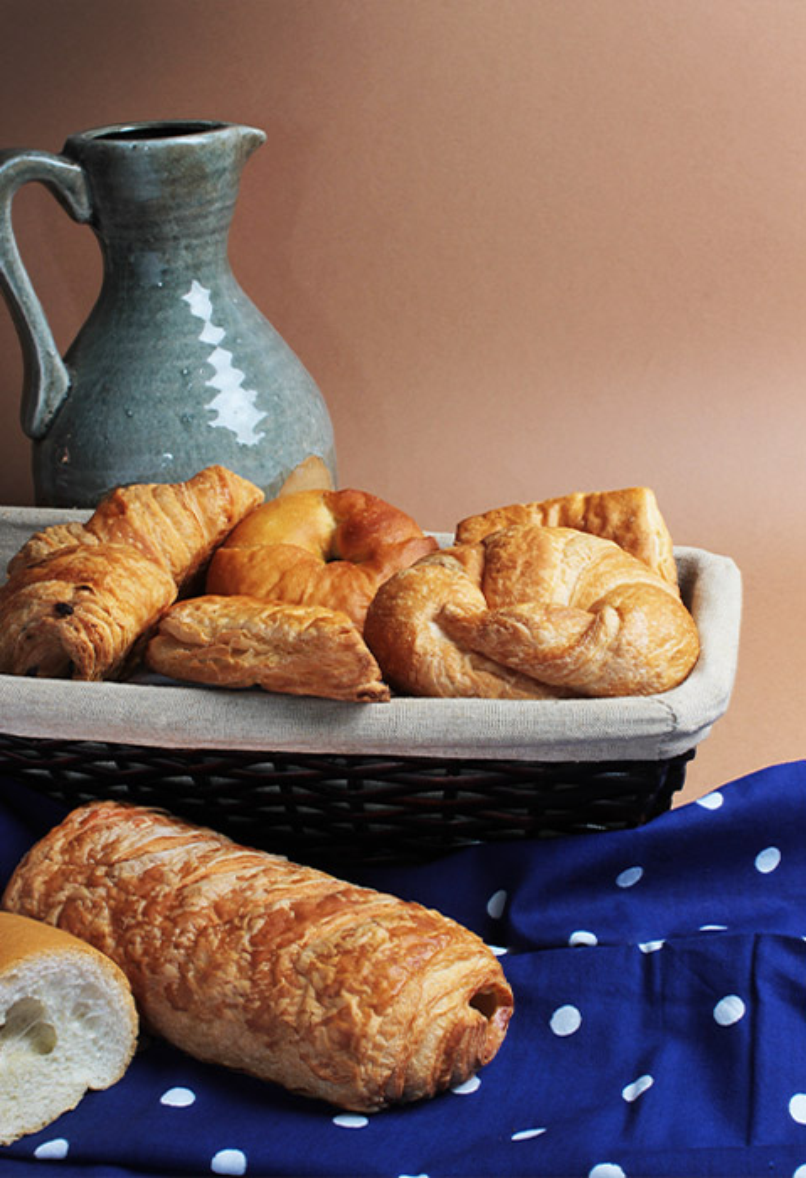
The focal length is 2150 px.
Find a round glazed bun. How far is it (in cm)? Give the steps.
Pixel: (318, 551)
Edges: (211, 564), (431, 537)
Size in pixels = sqrt((431 - 211)^2 + (564 - 537)^2) = 222 px
Physical size: about 10.1 cm
Depth = focal length * physical size / size in pixels = 2150 * 10.1 / 222 = 97.8 cm
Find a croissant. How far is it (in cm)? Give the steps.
Pixel: (532, 620)
Edges: (367, 620), (694, 623)
Size in pixels = sqrt((694 - 367)^2 + (623 - 620)^2) = 327 px
Physical size: about 13.5 cm
Depth = focal length * physical size / size in pixels = 2150 * 13.5 / 327 = 88.8 cm
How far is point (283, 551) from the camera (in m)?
0.96
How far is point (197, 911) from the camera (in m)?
0.83
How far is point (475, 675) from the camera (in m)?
0.89
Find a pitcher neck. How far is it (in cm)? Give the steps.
Pixel: (164, 184)
Edges: (90, 191), (239, 175)
Size in pixels = sqrt((239 - 90)^2 + (191 - 175)^2) = 150 px
Physical size: about 7.8 cm
Depth = focal length * physical size / size in pixels = 2150 * 7.8 / 150 = 111.8 cm
